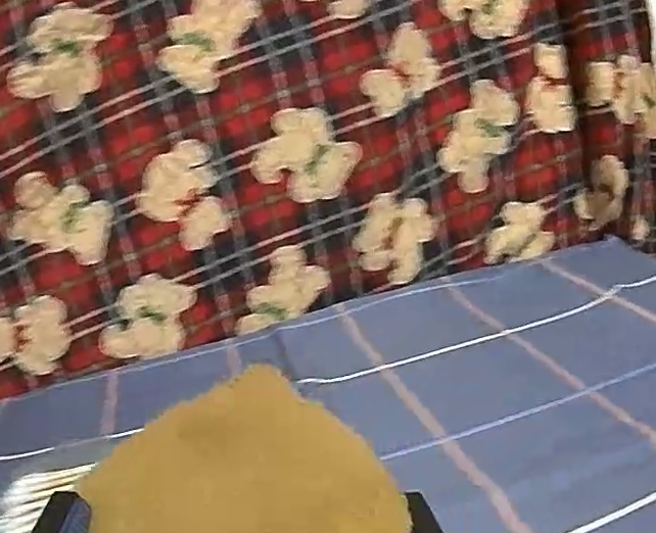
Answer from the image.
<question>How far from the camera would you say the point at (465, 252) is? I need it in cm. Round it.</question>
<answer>roughly 52 cm</answer>
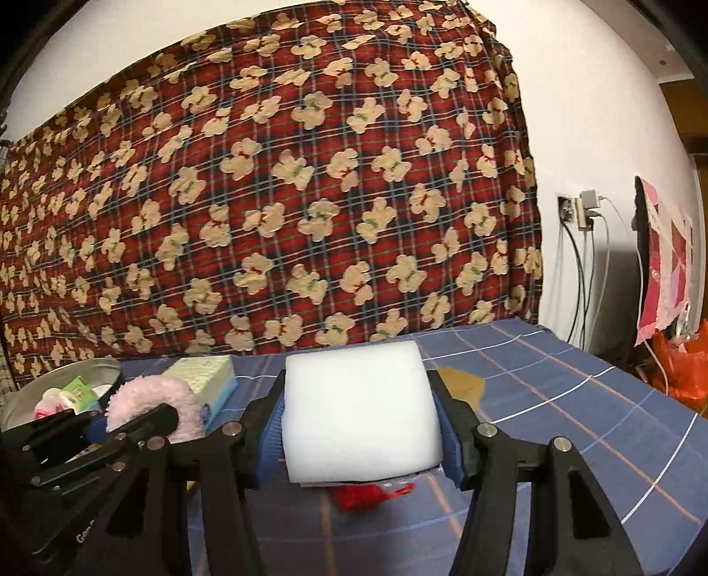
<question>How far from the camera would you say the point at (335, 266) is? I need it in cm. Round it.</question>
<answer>roughly 49 cm</answer>
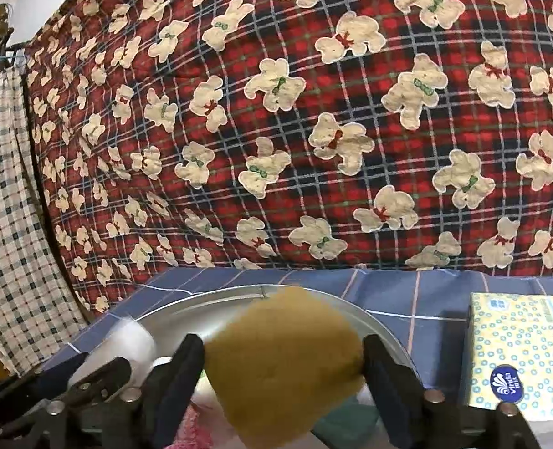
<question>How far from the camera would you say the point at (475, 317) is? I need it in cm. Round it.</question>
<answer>roughly 16 cm</answer>
